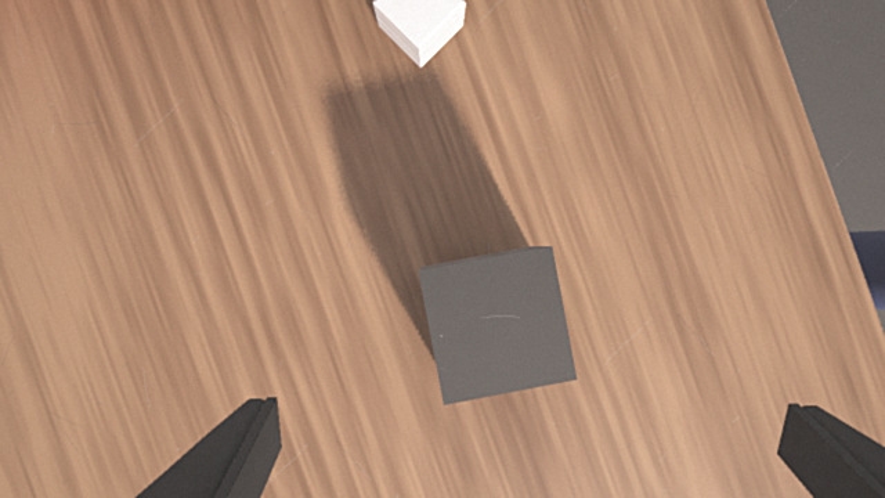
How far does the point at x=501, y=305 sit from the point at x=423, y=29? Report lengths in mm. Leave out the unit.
110
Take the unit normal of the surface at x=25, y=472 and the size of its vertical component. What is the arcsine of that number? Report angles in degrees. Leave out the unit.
90
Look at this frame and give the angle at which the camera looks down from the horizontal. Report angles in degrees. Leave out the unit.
89
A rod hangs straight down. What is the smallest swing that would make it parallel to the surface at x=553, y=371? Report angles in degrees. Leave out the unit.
90
